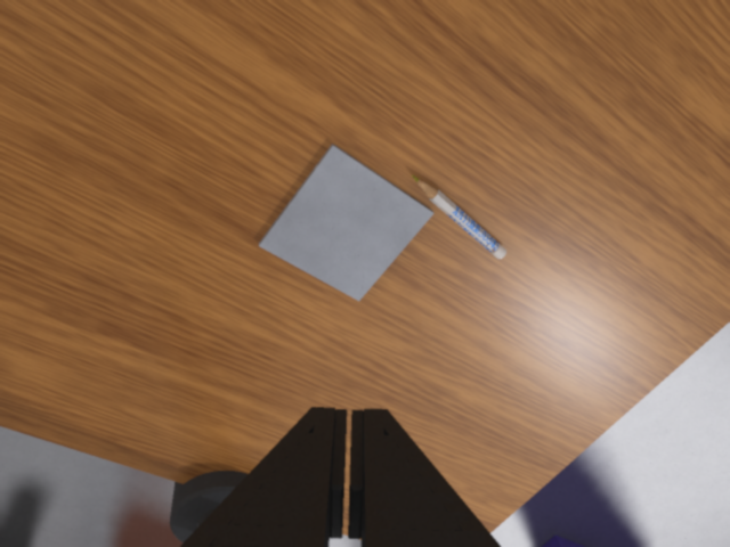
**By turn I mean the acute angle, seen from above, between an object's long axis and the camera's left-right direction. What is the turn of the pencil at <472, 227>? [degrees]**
about 44°

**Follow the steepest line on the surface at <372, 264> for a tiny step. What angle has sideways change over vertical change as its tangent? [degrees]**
about 90°

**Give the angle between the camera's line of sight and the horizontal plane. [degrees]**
about 57°

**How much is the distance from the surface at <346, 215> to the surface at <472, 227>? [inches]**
about 3.5 inches

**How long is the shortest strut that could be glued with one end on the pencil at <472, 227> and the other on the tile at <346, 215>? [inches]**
about 0.2 inches

